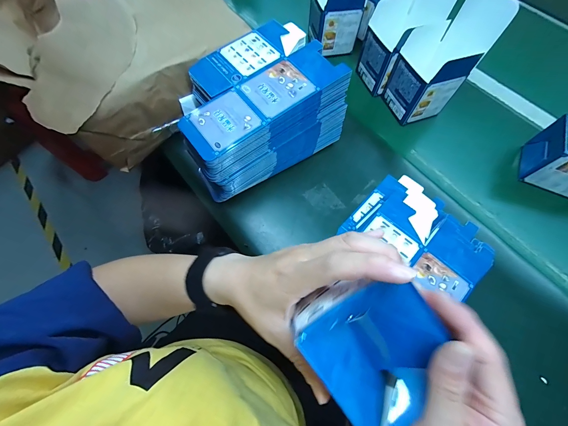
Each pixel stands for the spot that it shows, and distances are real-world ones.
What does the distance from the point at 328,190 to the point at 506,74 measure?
17.59 inches

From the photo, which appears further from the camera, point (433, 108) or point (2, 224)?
point (2, 224)

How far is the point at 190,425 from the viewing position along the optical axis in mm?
180

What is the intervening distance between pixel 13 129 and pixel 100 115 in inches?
56.81

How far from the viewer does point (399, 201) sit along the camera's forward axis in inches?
15.32

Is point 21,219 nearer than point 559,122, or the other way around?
point 559,122

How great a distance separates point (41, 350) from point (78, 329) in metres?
0.035

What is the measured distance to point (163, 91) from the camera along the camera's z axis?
0.391 meters

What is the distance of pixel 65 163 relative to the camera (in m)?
1.174

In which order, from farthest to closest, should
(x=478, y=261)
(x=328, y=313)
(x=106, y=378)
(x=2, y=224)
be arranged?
1. (x=2, y=224)
2. (x=478, y=261)
3. (x=106, y=378)
4. (x=328, y=313)

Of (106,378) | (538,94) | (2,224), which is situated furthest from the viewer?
(2,224)

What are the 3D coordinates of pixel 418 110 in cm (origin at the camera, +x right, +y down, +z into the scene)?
(23.7, -18.1, 44.9)

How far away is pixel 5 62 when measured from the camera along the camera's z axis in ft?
1.730

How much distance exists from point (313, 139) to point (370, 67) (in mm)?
200

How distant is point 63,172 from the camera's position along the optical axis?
1.198 m

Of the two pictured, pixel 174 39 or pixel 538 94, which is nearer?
pixel 174 39

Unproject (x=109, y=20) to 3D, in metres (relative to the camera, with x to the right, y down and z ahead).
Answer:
(-0.274, -0.303, 0.403)

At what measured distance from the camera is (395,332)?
0.174 meters

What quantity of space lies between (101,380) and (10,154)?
5.833 feet

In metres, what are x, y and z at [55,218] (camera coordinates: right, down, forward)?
(-1.071, 0.022, 1.205)

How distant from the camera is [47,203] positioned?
1.184m

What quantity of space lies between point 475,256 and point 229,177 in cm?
36.0

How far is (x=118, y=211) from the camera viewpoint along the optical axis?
53.61 inches
